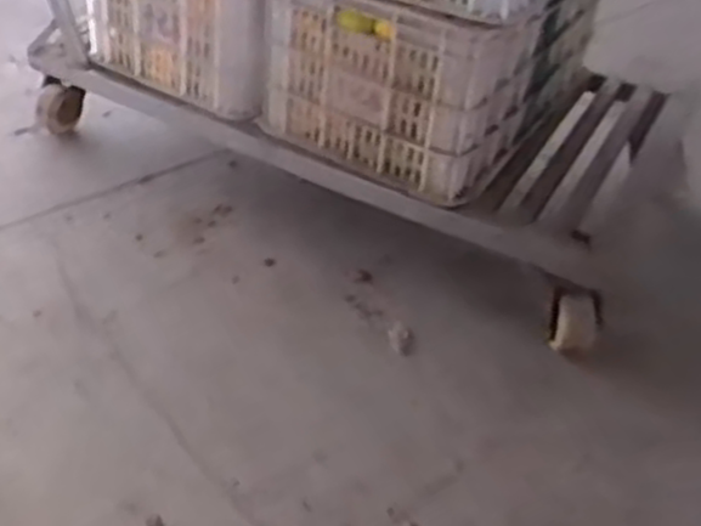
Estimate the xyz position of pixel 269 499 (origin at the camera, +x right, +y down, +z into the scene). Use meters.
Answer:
(-0.100, 0.276, 1.135)

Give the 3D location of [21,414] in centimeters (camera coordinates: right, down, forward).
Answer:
(-43.4, 19.9, 120.8)

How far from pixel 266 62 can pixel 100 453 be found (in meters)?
0.60

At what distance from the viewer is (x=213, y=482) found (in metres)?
1.13

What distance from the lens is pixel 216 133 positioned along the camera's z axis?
4.865 feet

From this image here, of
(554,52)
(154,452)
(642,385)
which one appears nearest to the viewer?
(154,452)

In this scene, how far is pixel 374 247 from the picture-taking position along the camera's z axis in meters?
1.43

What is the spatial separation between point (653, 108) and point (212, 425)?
1.03 m

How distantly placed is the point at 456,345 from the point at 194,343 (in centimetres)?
37.0

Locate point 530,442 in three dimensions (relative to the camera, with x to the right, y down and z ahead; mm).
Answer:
(220, 221, 1248)

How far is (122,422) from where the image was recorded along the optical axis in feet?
3.94

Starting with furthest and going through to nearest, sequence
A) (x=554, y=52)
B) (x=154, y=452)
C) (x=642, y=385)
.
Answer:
(x=554, y=52) > (x=642, y=385) > (x=154, y=452)

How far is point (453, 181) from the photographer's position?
129.0 centimetres

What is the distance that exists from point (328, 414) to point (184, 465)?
8.24 inches

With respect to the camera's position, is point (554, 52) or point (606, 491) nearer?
point (606, 491)

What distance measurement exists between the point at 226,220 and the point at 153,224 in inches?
4.66

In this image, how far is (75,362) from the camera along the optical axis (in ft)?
4.12

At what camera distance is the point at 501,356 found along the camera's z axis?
1352 mm

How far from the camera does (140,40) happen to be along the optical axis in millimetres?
1521

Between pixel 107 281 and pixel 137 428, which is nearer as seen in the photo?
pixel 137 428

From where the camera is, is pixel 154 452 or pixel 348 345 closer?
pixel 154 452

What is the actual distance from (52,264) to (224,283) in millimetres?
265

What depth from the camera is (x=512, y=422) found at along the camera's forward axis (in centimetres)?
126.6
